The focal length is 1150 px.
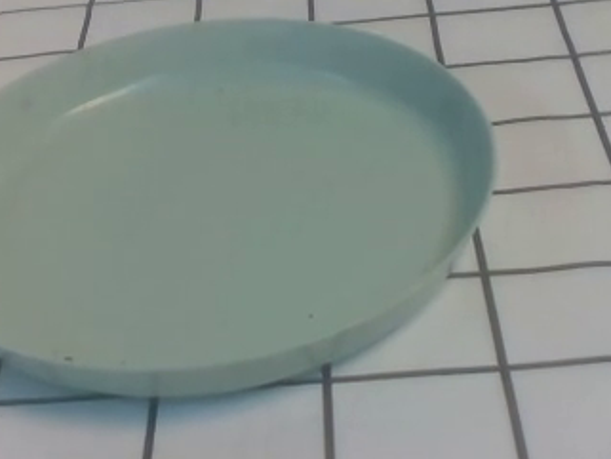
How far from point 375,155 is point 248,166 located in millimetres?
44

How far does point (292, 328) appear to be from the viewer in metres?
0.34

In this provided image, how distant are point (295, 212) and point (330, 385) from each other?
0.08 m

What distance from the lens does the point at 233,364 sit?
0.30 metres

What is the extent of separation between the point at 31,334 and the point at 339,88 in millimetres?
157

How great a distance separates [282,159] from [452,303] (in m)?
0.09

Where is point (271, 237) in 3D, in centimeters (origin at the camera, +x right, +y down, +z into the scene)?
(-1.1, 0.2, 37.1)

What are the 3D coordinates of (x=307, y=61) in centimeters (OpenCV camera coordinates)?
(0.1, -6.4, 44.6)

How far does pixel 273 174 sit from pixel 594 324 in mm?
124

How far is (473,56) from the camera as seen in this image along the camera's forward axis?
46.0cm

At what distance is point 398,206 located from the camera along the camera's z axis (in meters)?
0.38

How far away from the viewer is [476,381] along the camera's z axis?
0.32 m

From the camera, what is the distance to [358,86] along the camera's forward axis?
17.08 inches

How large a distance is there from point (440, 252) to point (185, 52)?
0.505ft

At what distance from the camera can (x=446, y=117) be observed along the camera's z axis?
15.83 inches

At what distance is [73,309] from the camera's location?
351 mm

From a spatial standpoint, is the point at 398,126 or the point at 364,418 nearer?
the point at 364,418

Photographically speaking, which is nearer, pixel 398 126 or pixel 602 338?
pixel 602 338

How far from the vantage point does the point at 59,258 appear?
1.221 feet

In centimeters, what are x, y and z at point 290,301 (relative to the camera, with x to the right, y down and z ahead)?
(-0.5, 2.2, 34.5)

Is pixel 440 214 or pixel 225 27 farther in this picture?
pixel 225 27
